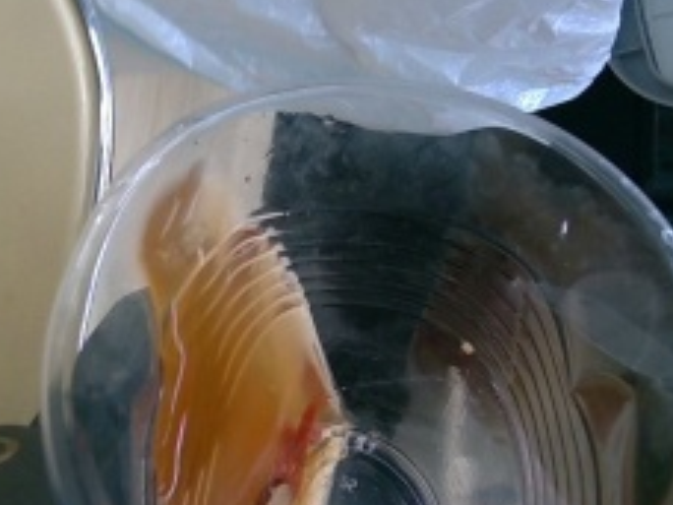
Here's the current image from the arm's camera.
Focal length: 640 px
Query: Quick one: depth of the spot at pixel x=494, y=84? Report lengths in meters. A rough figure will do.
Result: 0.25 m
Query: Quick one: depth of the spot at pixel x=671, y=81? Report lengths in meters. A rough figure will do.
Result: 0.31 m
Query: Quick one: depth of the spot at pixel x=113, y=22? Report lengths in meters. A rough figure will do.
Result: 0.24 m
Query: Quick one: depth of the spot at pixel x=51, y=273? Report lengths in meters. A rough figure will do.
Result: 0.15 m
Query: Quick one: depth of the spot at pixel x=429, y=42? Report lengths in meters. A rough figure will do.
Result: 0.23 m
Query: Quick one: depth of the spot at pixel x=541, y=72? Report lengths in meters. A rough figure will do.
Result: 0.25 m
